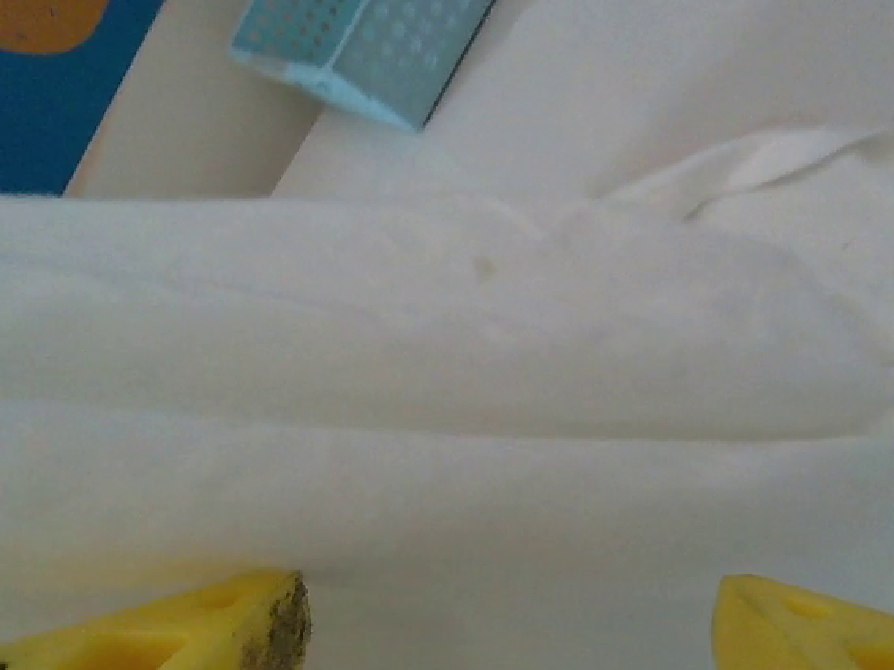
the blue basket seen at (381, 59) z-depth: 400 mm
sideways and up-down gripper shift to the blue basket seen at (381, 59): 84 mm to the left and 78 mm up
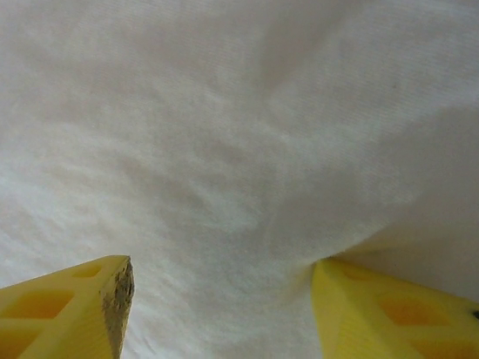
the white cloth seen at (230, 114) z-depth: 84 mm
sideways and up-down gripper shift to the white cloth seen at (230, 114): 2 mm to the right and 42 mm up
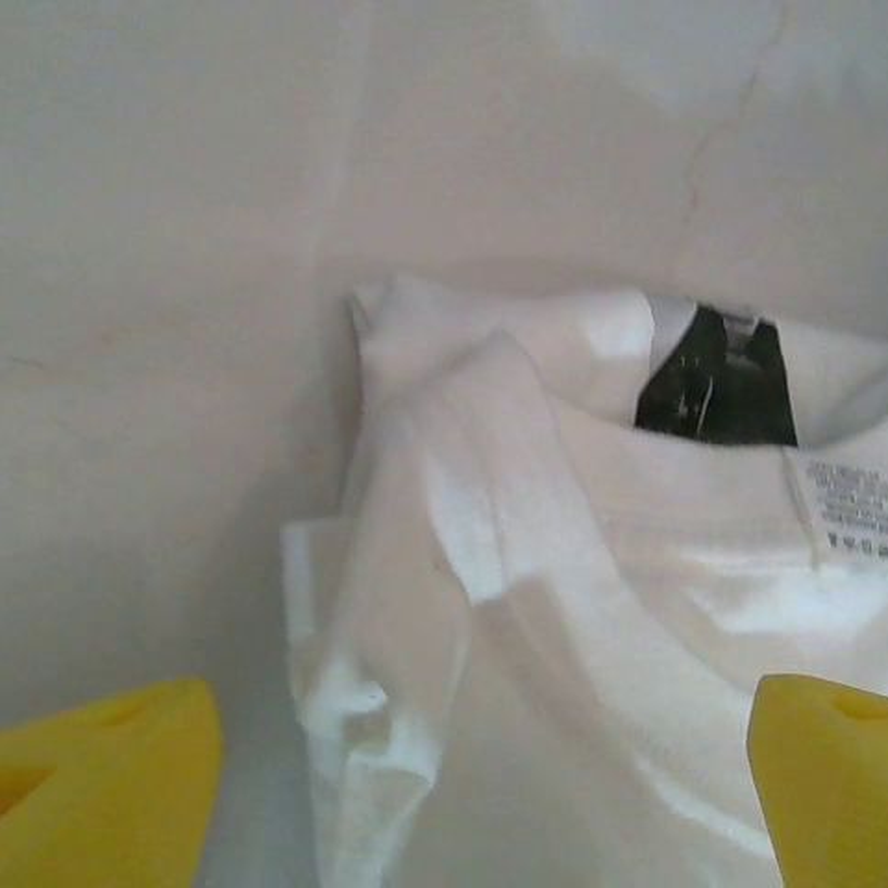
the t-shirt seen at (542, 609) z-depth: 126 mm
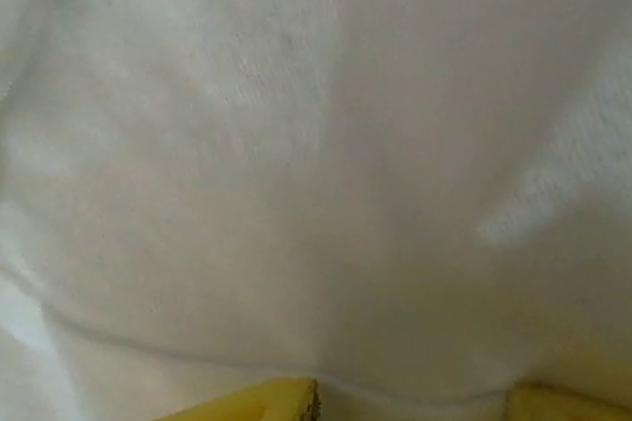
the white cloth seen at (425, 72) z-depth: 72 mm
